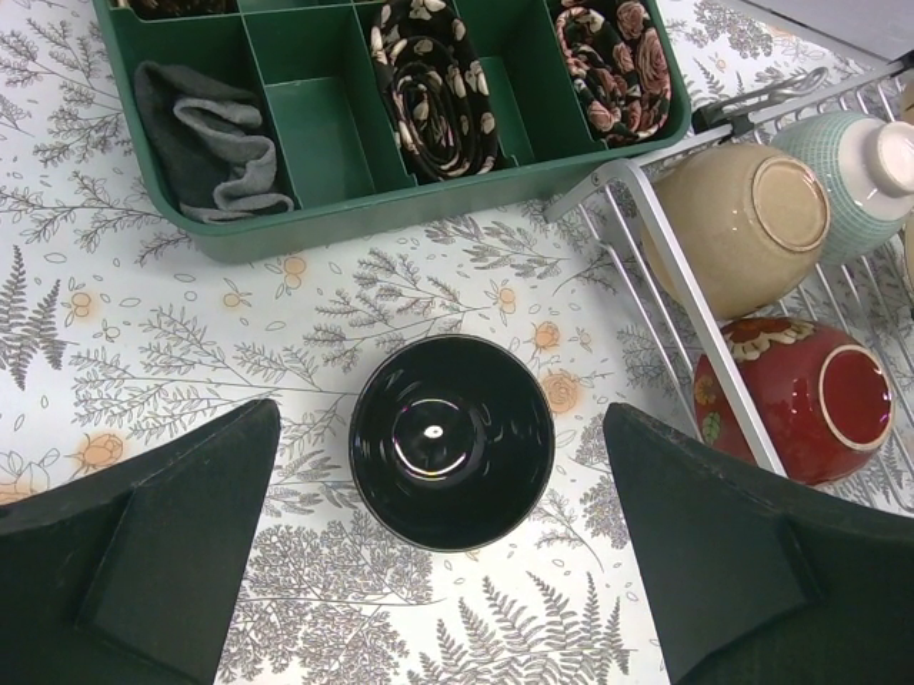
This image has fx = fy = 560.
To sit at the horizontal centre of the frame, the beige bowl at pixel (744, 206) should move left.
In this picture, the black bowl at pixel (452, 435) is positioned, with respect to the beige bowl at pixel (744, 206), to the left.
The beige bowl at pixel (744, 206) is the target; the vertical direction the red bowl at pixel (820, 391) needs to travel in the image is up.
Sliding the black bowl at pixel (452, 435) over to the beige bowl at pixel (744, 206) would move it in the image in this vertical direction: up.
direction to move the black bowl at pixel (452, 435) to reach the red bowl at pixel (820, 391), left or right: right
